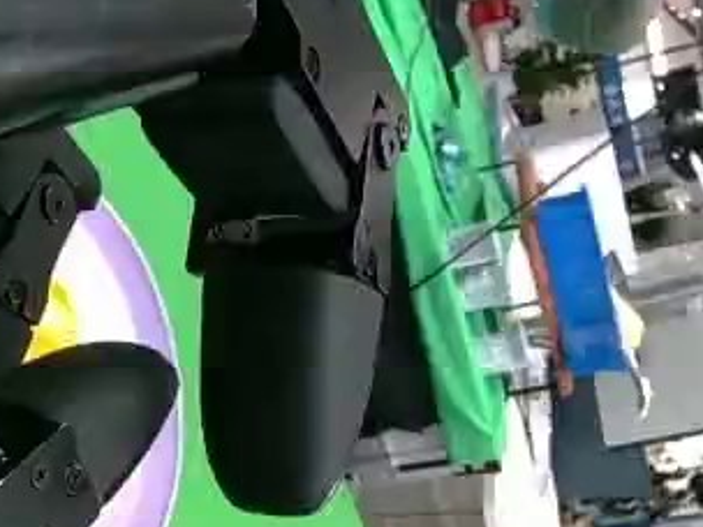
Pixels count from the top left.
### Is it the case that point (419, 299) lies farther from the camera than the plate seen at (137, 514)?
yes

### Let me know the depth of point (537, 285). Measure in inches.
45.7 inches

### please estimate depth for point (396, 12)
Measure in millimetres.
1041 millimetres

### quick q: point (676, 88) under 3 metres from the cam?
no

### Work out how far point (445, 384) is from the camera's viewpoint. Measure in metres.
1.101 metres

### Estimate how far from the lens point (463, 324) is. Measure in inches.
43.1 inches

